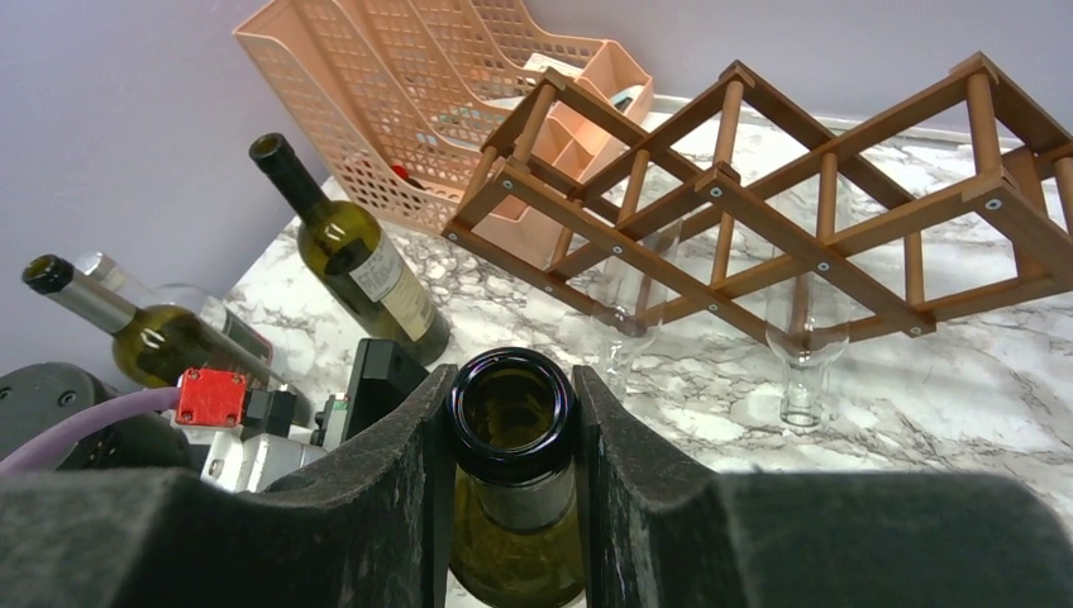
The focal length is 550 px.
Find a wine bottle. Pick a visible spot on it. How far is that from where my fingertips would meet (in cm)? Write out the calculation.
Where the fingertips would meet: at (520, 377), depth ≈ 14.9 cm
Wine bottle: at (352, 259), depth ≈ 47.5 cm
Ahead = object depth − fingertip depth = 47.5 − 14.9 = 32.6 cm
Right of the fingertips ≈ -15.7 cm
Down from the fingertips ≈ -6.1 cm
Straight-line distance = √(ahead² + right² + down²) = √(32.6² + (-15.7)² + (-6.1)²) = 36.7 cm
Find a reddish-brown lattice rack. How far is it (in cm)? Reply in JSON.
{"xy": [1000, 195], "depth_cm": 31.0}
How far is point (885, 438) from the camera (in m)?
0.464
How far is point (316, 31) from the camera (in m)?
0.639
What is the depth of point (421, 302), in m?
0.562
